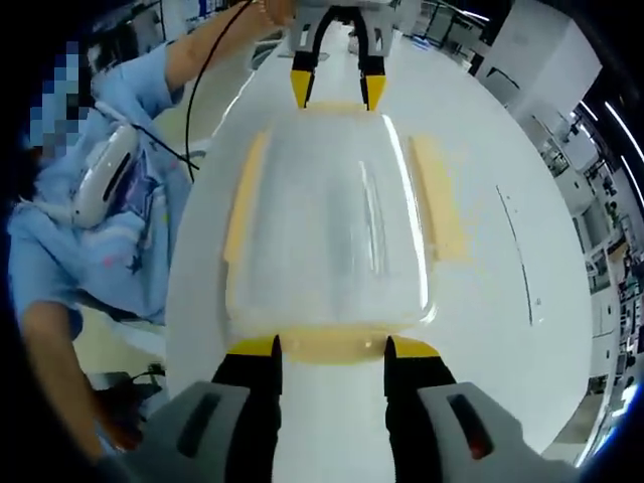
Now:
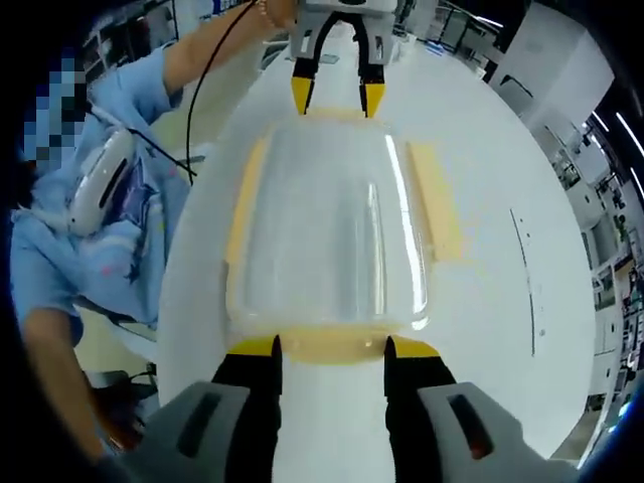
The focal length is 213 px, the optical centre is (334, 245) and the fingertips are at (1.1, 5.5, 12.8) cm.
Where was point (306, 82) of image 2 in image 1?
[306, 75]
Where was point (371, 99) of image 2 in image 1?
[373, 91]
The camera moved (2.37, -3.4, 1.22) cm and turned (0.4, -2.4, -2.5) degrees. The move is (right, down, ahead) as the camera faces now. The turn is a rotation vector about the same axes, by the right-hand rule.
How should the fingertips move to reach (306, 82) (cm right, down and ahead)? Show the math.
In image 1: (306, 75)
Lens distortion: too large to triangulate
Depth ≈ 16.6 cm
Right of the camera ≈ -2.8 cm
Down from the camera ≈ -16.4 cm
Offset = (right, down, depth) − fingertips = (-2.8, -16.4, 16.6) − (1.1, 5.5, 12.8) = (-3.9, -21.9, 3.8) cm
Would closing now pinch that exact spot? no
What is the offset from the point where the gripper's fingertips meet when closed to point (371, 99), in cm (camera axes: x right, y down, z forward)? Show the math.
In image 1: (373, 91)
Lens distortion: too large to triangulate
Depth ≈ 18.0 cm
Right of the camera ≈ 3.9 cm
Down from the camera ≈ -15.2 cm
Offset = (right, down, depth) − fingertips = (3.9, -15.2, 18.0) − (1.1, 5.5, 12.8) = (2.8, -20.7, 5.2) cm
Would closing now pinch that exact spot? no
